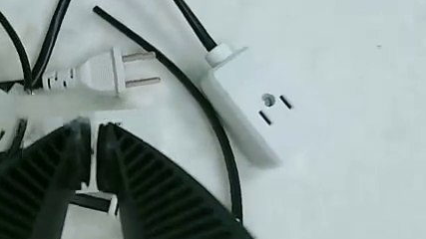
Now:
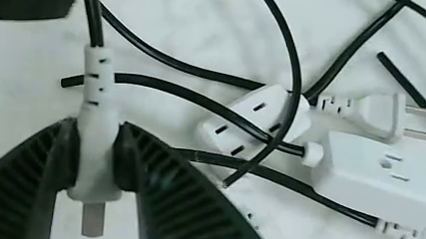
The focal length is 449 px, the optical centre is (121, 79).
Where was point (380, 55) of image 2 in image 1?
[96, 9]
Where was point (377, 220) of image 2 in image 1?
hidden
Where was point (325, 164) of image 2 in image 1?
hidden
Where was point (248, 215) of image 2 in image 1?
hidden
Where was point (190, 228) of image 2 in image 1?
on the gripper
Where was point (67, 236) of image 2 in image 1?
out of view
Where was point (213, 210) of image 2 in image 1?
on the gripper
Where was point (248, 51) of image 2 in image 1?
out of view
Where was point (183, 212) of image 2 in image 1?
on the gripper
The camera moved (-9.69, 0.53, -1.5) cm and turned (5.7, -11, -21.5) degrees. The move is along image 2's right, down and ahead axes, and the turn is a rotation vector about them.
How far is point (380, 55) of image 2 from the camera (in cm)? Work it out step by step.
Match in image 1: (96, 9)
Lens distortion: small
With the camera's turn undone = (96, 9) rotated by (-5.7, 11, 21.5) degrees = (200, 65)
Parallax in x = 200 - 380 = -180 px
Pixels from centre = 200 - 121 = 79 px
Depth = (focal length * move right - pixels from centre * move ahead) / parallax = (449 * (-9.69) - 79 * (-1.5)) / (-180) = (-4350.81 - (-118.5)) / (-180) = -4232.31 / (-180) = 23.5 cm
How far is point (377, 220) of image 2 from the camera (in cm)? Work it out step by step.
Match in image 1: hidden, so can't triangulate
Estimated depth ≈ 20.1 cm
